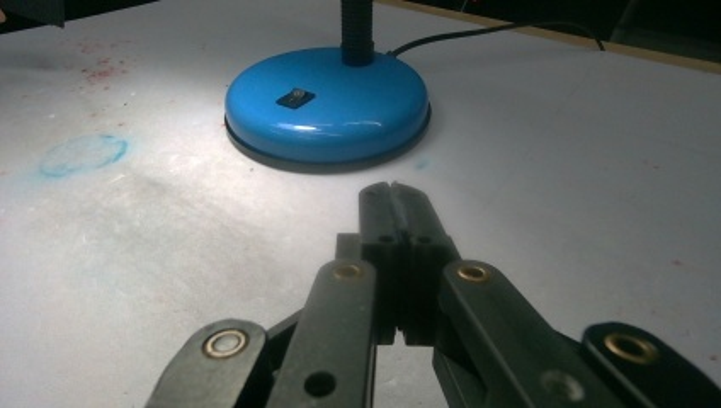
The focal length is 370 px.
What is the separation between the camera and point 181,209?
0.193m

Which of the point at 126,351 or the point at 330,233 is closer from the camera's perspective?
the point at 126,351

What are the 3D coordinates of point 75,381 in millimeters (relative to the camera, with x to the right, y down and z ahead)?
(-99, 62, 128)

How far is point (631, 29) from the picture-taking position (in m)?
1.305

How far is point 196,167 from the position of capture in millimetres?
220

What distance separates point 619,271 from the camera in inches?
6.36

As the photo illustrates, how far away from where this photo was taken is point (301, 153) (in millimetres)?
209

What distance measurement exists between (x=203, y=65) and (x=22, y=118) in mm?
138

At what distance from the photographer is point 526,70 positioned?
323 mm

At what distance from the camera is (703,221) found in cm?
18.3

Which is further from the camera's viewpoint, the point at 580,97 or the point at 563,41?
the point at 563,41

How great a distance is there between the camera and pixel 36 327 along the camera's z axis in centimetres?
14.3

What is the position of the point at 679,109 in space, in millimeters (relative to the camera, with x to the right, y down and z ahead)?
(236, -70, 270)

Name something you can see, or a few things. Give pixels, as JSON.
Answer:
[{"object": "black cord", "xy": [475, 33]}]

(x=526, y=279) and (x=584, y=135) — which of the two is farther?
(x=584, y=135)

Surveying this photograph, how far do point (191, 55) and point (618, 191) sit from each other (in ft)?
1.194

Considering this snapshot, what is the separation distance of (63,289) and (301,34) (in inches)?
12.92

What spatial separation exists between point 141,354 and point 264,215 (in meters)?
0.080
